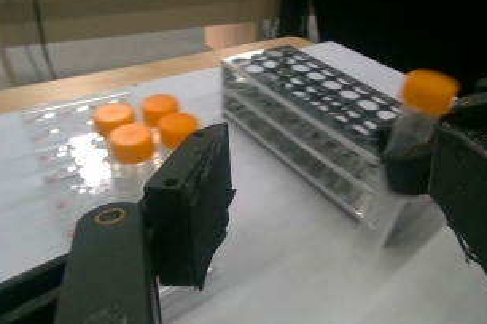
Input: Which way in the image should the orange cap at (430, 89) be dragged so it ends up nearer the orange-capped tube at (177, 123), right or left?
Output: left
Input: As a shutter curtain closes across the frame starting from the right, which is hidden last, the orange cap at (430, 89) or the orange-capped tube?
Output: the orange-capped tube
